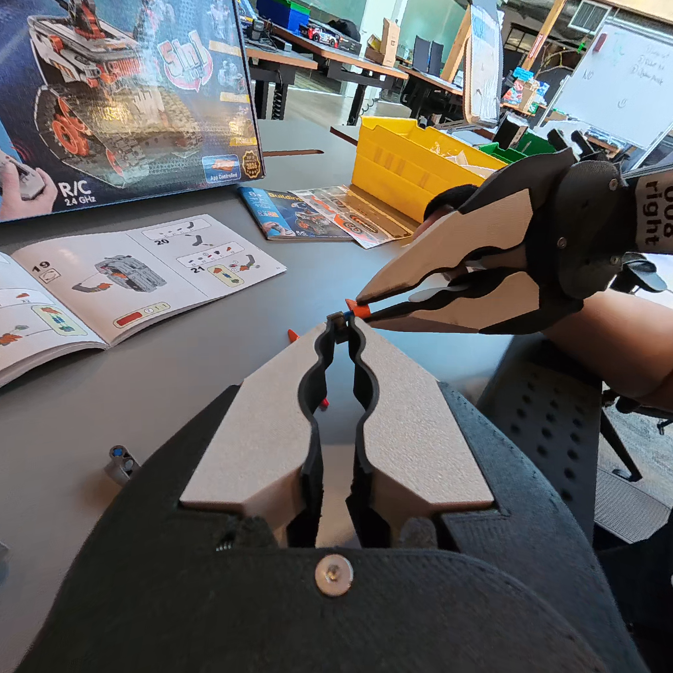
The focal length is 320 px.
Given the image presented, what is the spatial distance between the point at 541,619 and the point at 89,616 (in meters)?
0.07

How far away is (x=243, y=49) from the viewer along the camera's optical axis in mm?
387

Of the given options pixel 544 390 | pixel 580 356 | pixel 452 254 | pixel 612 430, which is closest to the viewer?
pixel 452 254

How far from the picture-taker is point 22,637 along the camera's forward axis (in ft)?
0.40

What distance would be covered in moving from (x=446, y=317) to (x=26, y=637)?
0.22 metres

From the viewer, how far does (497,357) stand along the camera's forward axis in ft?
1.13

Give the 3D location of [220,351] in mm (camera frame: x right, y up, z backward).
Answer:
(-89, -13, -249)

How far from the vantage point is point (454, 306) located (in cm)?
16.5

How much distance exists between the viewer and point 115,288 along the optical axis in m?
0.25

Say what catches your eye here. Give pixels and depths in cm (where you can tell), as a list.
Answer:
- grey table (85, 466): 17.0 cm
- blue pin (349, 314)
- large toy kit box (106, 85): 28.9 cm
- yellow bin (408, 163): 52.4 cm
- open instruction booklet (127, 284): 26.1 cm

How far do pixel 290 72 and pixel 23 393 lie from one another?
2429 millimetres

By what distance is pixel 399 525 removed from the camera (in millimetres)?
69

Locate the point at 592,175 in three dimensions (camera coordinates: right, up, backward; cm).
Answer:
(13.3, 8.3, -16.8)

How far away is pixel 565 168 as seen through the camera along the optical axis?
0.549ft

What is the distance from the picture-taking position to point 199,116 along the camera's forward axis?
359mm

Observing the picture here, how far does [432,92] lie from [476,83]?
3775 mm

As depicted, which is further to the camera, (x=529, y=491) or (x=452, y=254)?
(x=452, y=254)

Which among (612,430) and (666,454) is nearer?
(612,430)
